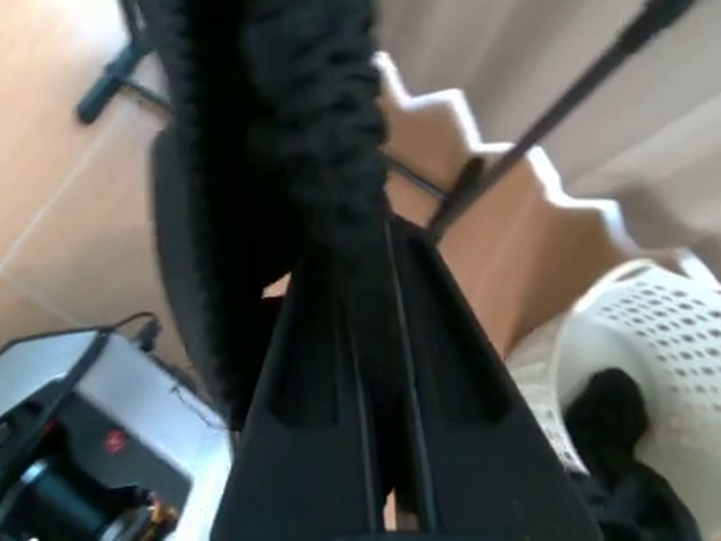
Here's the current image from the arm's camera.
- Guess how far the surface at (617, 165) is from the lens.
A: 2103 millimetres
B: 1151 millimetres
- B
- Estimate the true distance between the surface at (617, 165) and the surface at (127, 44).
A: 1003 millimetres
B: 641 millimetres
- A
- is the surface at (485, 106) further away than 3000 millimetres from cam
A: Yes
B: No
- B
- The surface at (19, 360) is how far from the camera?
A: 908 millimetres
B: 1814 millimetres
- A
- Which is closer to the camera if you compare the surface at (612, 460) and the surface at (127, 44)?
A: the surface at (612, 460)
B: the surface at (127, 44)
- A
